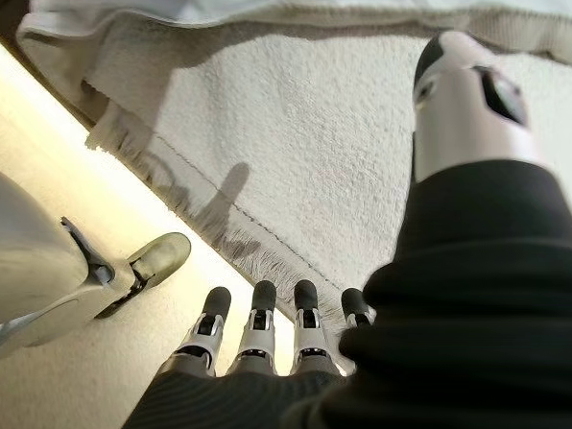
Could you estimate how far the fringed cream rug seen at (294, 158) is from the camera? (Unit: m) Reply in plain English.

From where the picture was taken, the fringed cream rug seen at (294, 158) is about 0.287 m away.

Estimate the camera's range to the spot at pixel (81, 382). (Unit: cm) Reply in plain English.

The spot at pixel (81, 382) is at a depth of 41.1 cm.

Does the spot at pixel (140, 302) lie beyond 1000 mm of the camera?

Nope

